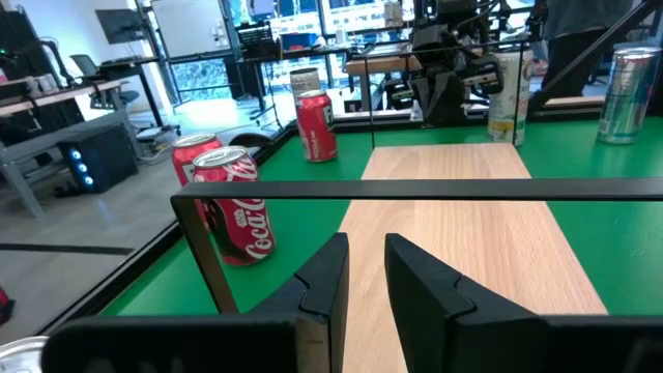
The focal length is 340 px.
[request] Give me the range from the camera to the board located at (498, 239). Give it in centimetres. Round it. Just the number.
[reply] 28
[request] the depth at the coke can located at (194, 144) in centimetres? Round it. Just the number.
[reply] 41
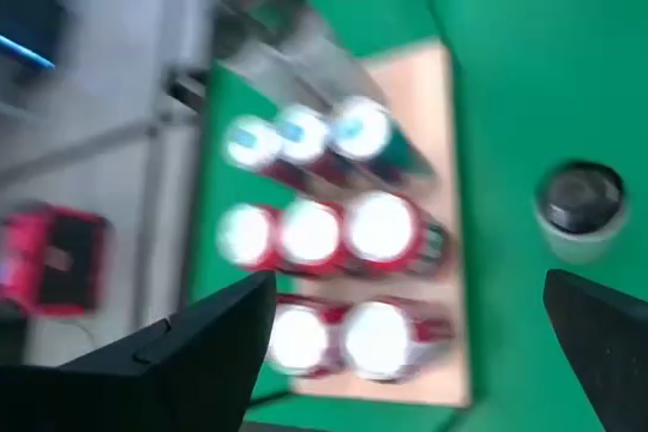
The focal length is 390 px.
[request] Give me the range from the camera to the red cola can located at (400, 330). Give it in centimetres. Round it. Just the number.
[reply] 27
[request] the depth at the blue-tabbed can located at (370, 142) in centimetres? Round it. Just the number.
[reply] 30
